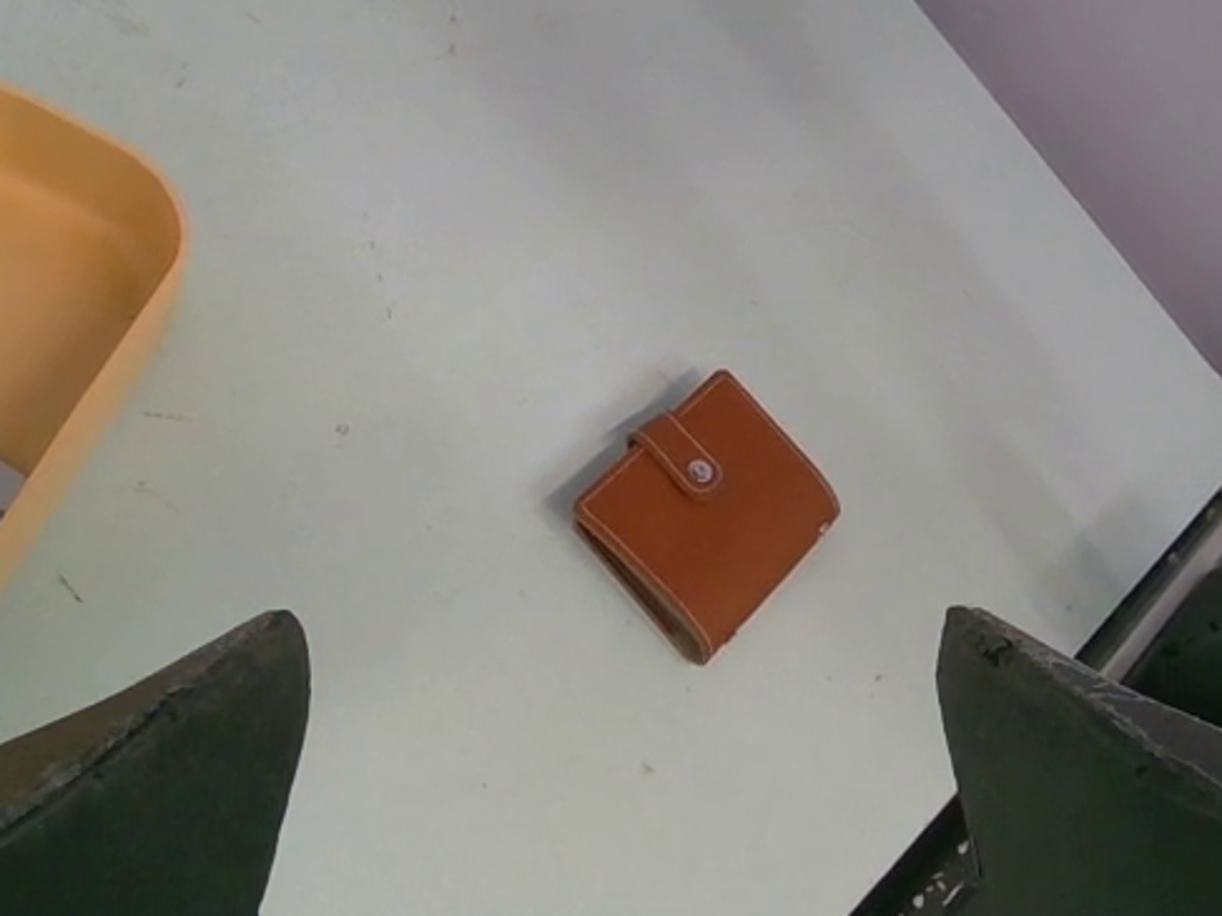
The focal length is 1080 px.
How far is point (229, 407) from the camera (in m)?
0.370
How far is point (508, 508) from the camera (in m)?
0.402
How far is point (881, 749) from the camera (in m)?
0.431
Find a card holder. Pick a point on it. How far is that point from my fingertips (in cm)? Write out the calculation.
Where the fingertips would meet: pixel (621, 634), depth ~ 14.9 cm
Card holder: pixel (711, 508), depth ~ 42.2 cm
Ahead = object depth - fingertip depth = 42.2 - 14.9 = 27.3 cm
Right of the fingertips ~ 3.2 cm
Down from the fingertips ~ -1.7 cm
Total distance = sqrt(ahead**2 + right**2 + down**2) = sqrt(27.3**2 + 3.2**2 + (-1.7)**2) = 27.5 cm
